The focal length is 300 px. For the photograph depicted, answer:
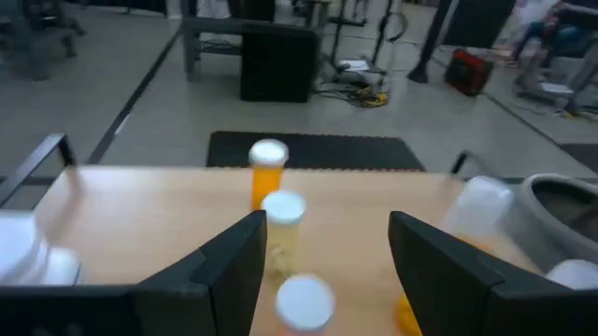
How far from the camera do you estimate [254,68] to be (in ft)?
7.945

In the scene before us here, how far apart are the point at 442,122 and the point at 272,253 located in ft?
9.754

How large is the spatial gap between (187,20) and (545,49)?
432.9cm

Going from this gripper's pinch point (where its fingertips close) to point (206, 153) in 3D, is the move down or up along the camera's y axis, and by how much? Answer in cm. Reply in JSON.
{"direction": "up", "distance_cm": 13.2}

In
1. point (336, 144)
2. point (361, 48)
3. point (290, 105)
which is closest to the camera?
point (336, 144)

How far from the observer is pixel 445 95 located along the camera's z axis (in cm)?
339.2

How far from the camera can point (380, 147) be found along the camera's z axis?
2296 millimetres

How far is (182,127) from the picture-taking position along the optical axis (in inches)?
83.79

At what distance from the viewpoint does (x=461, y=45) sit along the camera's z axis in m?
4.232

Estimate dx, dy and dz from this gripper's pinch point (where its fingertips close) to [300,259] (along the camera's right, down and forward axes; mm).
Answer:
(-11, 47, 117)

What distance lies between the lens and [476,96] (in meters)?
3.500

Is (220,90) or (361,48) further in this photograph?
(361,48)

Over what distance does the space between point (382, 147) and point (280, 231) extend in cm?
223.1

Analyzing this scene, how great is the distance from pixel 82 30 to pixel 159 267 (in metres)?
4.291

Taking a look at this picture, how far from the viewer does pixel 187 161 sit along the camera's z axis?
1.843m

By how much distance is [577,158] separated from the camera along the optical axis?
105.19 inches

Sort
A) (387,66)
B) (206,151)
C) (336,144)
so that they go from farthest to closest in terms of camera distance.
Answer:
(387,66) > (336,144) > (206,151)

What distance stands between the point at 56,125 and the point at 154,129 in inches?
23.56

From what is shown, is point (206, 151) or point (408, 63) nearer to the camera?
point (206, 151)

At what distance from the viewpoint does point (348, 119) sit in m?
2.598

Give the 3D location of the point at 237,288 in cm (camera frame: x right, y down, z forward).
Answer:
(-1.5, 2.8, 7.3)

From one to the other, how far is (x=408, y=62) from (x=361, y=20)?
1118mm

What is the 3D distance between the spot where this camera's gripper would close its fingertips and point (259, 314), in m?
0.111

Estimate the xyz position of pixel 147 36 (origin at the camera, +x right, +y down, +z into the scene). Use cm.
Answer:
(-181.2, -157.9, 352.0)

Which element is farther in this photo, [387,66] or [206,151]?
[387,66]

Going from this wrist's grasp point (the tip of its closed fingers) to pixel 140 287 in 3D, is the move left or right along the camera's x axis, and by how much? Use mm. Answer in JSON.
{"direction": "left", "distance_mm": 29}

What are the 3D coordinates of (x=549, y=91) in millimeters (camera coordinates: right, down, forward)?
(3006, -963, 3626)
